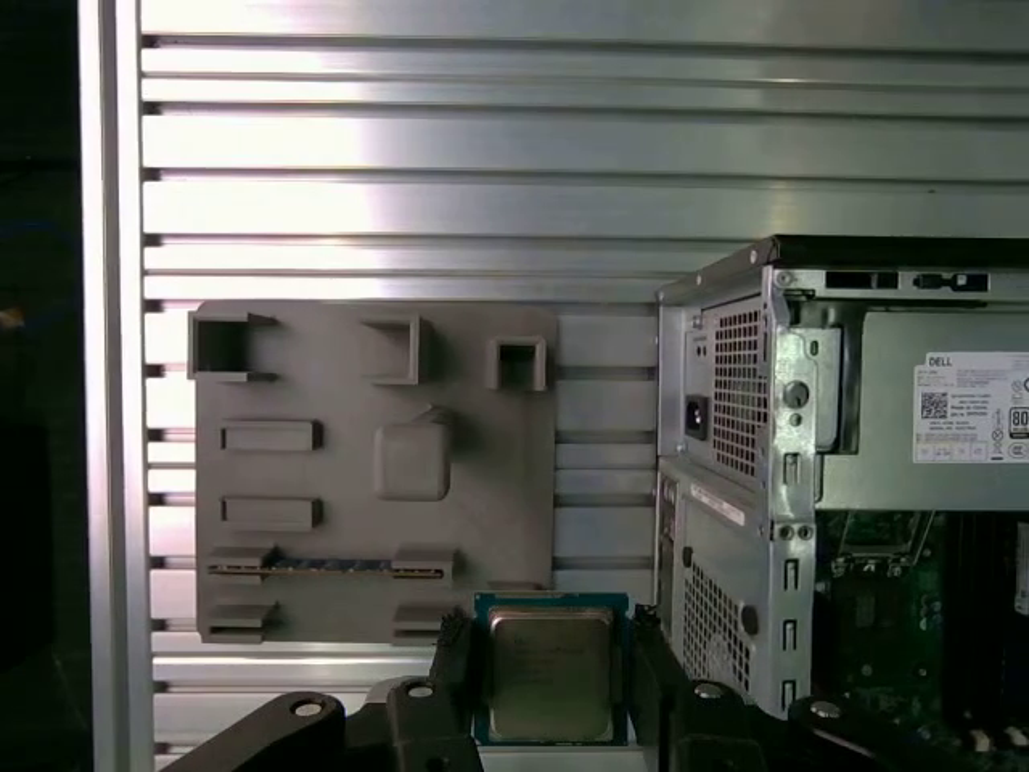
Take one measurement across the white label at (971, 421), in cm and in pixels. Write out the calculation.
Physical size ≈ 4.2 cm
Edges: (971, 353), (971, 462)
Size in pixels = 462 − 353 = 109 px
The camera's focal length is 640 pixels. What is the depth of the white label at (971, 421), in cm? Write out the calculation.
Depth = focal length × physical size ÷ size in pixels = 640 × 4.2 ÷ 109 = 24.7 cm
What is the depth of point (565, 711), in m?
0.15
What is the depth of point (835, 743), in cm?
9.7
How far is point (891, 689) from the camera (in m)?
0.39
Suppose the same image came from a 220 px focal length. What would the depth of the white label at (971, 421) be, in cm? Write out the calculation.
Depth = focal length × physical size ÷ size in pixels = 220 × 4.2 ÷ 109 = 8.5 cm
